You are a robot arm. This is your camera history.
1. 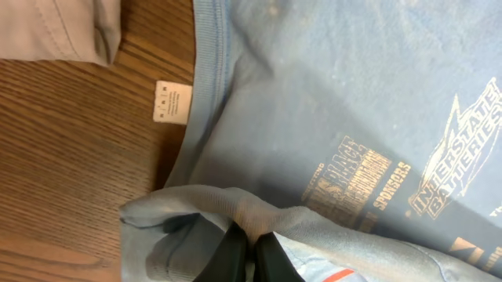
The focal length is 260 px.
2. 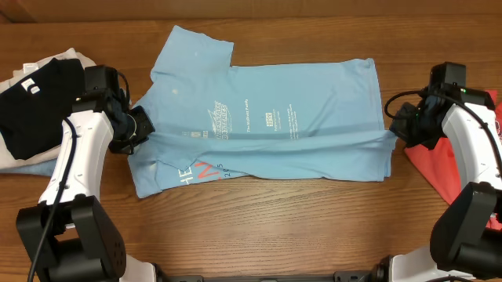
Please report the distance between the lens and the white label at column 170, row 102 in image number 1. about 6.6in
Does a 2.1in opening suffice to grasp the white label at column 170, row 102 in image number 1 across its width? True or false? true
